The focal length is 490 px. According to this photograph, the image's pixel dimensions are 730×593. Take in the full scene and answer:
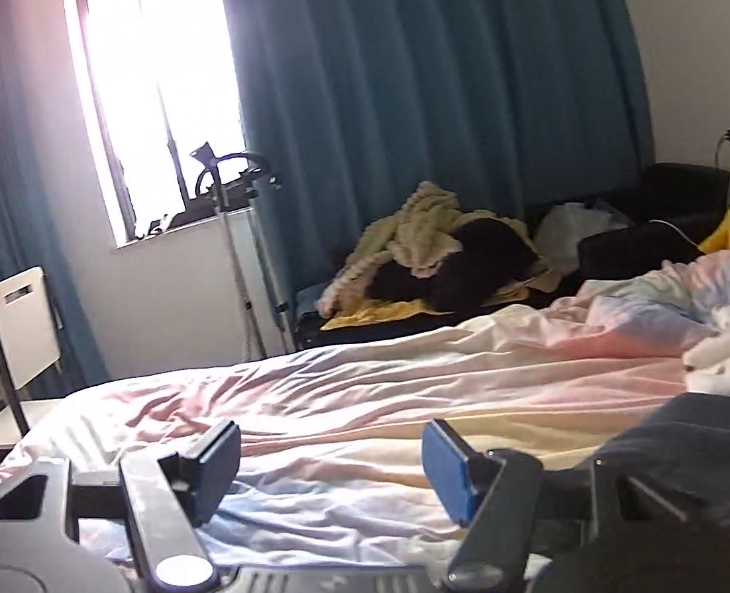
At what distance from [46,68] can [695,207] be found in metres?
2.729

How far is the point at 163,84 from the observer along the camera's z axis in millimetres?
1896

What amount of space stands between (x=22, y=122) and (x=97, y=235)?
67.1cm

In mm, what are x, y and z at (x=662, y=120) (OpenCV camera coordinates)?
(1263, -744, 1720)

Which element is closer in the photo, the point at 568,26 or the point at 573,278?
the point at 573,278

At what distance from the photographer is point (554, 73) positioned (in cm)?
174.7

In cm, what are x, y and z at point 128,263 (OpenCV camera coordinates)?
(-104.1, -15.2, 201.3)

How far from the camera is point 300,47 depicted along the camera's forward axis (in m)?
1.707

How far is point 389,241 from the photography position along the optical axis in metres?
1.721

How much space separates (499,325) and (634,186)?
1.540m

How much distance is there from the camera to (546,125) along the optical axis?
1809mm

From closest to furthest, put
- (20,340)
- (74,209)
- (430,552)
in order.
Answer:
(430,552)
(20,340)
(74,209)

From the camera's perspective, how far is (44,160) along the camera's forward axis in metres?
1.868

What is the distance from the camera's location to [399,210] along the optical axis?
1892 mm

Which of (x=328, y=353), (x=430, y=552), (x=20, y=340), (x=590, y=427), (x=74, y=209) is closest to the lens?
(x=430, y=552)

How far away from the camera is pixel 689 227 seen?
1.233 m

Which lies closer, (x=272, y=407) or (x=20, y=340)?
(x=272, y=407)

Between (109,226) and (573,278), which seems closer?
(573,278)

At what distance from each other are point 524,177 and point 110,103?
6.000ft

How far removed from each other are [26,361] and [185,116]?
1218mm

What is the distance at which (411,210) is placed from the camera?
1.662 m

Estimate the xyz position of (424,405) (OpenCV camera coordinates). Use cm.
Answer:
(8.8, 15.9, 71.0)

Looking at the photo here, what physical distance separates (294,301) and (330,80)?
0.853 metres
